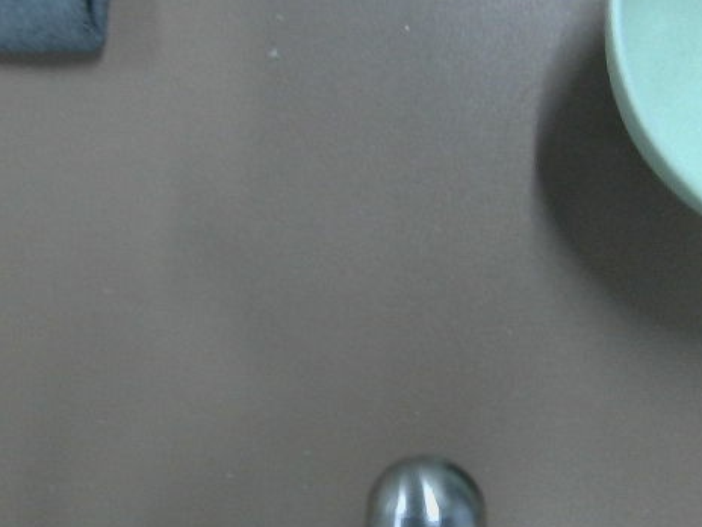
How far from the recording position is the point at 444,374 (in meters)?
0.234

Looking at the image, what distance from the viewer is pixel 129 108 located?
247 millimetres

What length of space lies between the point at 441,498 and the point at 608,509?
0.126 metres

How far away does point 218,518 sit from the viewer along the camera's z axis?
0.240 metres

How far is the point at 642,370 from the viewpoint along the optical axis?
0.749 ft

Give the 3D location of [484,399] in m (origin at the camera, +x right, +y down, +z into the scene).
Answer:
(0.045, 0.045, 0.233)

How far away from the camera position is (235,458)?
24.0 centimetres

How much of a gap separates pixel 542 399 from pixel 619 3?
0.124 metres

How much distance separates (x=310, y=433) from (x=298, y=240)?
0.066 m

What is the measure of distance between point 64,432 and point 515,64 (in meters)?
0.200

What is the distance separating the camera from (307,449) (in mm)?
238

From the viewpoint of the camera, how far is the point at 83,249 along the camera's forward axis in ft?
0.813

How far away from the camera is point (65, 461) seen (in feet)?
0.807

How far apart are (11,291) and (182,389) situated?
0.071m

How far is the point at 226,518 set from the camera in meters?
0.240

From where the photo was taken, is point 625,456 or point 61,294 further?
point 61,294

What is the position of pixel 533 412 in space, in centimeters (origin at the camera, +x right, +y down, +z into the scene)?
(6.0, 4.9, 23.1)

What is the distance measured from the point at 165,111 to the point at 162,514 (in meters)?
0.139

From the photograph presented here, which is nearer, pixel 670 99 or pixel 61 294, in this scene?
pixel 670 99

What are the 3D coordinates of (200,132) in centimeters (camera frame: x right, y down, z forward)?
(-5.3, -4.6, 24.5)
